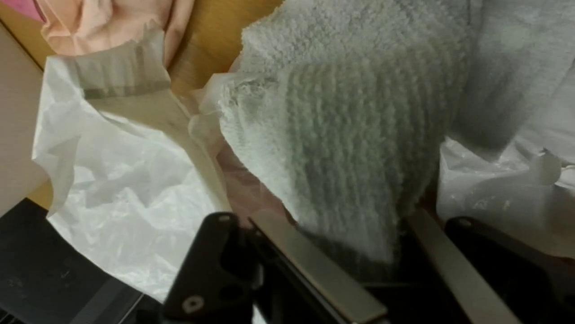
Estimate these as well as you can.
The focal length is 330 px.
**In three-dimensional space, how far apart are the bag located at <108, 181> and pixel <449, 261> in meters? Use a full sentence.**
distance from the bag located at <108, 181> to pixel <449, 261> is roughly 0.222 m

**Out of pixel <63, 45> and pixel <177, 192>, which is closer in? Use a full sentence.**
From the camera's viewpoint, the closer of pixel <63, 45> and pixel <177, 192> is pixel <177, 192>.

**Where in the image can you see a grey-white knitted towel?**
<342, 127>

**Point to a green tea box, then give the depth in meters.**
The camera can't see the green tea box from here.

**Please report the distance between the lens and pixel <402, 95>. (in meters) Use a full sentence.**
Looking through the camera, pixel <402, 95> is about 0.106 m away.

